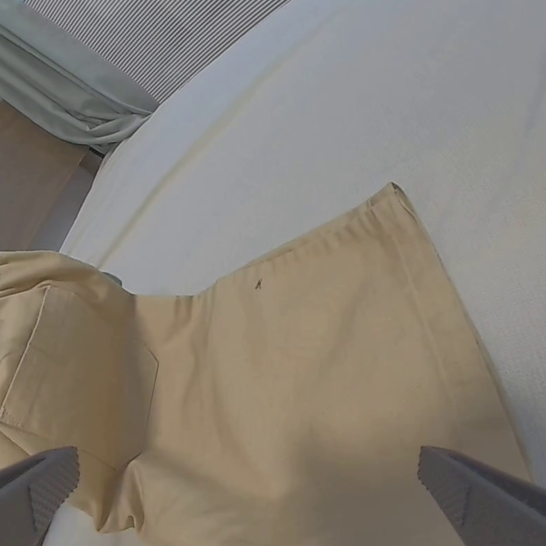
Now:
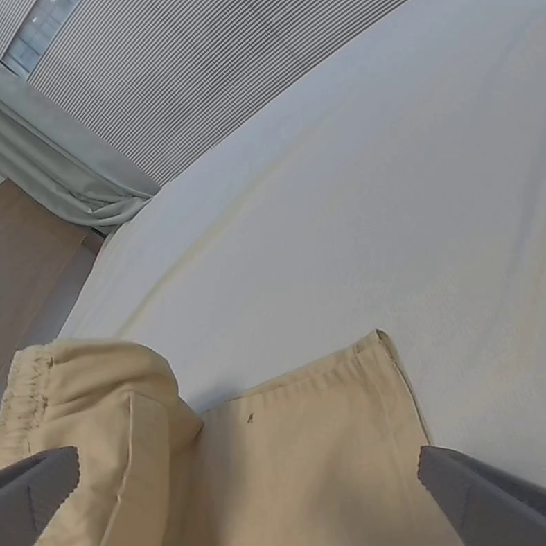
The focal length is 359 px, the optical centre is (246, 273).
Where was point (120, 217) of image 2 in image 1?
[118, 134]
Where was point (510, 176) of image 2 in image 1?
[523, 52]
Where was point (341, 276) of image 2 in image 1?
[352, 148]
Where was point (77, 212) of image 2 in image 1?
[75, 130]
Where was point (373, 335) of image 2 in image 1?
[388, 187]
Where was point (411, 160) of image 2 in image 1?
[424, 45]
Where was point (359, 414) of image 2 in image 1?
[375, 266]
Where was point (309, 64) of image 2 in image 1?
out of view
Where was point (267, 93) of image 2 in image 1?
[271, 9]
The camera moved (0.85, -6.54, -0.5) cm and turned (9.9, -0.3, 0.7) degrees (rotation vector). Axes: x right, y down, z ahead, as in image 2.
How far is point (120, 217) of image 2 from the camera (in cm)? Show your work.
Match in image 1: (118, 134)
Lens distortion: too large to triangulate
Depth ≈ 128.2 cm
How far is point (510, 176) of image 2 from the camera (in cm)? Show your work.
Match in image 1: (523, 52)
Lens distortion: too large to triangulate
Depth ≈ 26.0 cm
